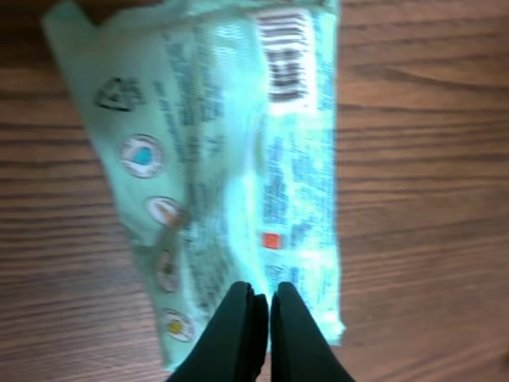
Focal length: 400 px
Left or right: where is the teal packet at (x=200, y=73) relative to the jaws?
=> left
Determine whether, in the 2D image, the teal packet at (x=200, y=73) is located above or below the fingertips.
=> above
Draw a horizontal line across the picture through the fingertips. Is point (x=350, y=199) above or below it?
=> above
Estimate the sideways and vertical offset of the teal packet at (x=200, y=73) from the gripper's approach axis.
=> left: 1.5 centimetres / up: 4.6 centimetres
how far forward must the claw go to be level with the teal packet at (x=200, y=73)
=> approximately 4.1 centimetres
